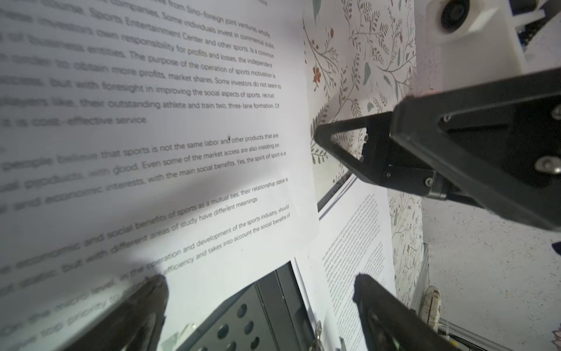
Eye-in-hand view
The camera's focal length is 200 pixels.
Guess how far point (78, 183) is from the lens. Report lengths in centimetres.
7.5
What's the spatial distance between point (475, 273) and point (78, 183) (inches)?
33.5
